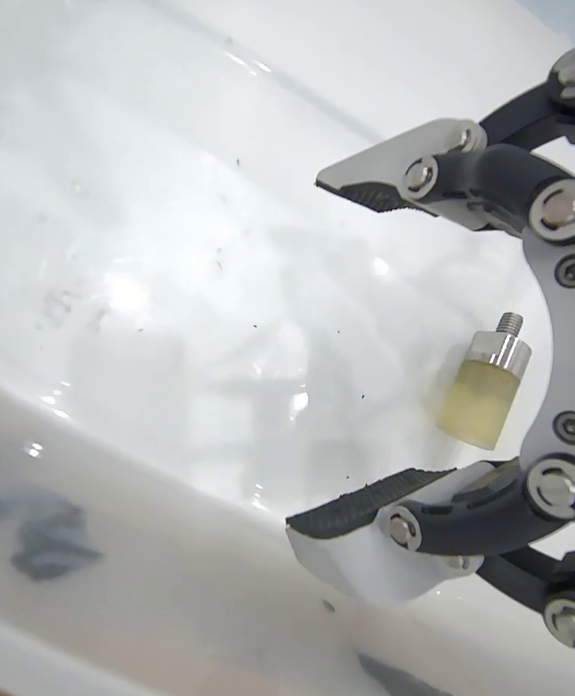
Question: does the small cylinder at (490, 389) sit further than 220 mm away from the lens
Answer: nope

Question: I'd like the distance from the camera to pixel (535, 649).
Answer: 142 mm

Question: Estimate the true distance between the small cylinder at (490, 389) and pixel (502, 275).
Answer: 62 mm

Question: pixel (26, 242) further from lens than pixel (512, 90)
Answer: nope

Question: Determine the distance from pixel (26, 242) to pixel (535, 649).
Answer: 267 mm

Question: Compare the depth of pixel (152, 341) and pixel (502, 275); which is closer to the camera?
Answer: pixel (152, 341)

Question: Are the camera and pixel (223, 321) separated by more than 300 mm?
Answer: nope

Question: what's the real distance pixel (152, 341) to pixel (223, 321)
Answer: 28 mm

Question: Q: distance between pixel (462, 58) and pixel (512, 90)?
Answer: 34 mm

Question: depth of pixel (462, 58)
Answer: 190 mm

